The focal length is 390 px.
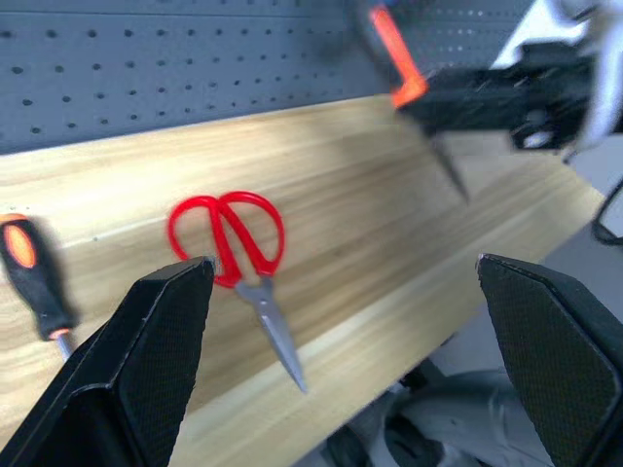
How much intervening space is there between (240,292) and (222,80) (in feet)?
0.695

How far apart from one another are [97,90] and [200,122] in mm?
100

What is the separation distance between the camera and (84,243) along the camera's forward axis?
27.1 centimetres

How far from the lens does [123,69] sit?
0.304 meters

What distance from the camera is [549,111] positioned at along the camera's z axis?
208 mm

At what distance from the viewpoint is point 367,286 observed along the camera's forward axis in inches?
12.62

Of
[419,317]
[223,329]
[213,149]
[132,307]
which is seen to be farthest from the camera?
[213,149]

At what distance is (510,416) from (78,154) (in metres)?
0.451

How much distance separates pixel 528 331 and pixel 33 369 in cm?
25.0

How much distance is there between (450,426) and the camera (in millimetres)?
437

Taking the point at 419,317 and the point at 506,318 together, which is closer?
the point at 506,318

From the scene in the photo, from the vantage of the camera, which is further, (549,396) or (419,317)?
(419,317)

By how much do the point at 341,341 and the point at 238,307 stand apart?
79 mm

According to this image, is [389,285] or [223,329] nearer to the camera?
[223,329]

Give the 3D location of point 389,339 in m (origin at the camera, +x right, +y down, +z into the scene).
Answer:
(0.063, 0.079, 0.297)

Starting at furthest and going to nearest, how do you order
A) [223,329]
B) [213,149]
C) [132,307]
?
[213,149] → [223,329] → [132,307]

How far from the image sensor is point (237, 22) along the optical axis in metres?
0.327

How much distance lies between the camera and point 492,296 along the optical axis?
0.322 feet

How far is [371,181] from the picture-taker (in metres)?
0.404

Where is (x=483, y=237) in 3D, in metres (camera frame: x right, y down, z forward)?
(0.185, 0.001, 0.401)

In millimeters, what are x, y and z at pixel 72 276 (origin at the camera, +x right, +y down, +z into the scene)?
(-157, 27, 254)

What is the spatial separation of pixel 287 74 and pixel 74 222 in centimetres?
25.4

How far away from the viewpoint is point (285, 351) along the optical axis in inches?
10.38
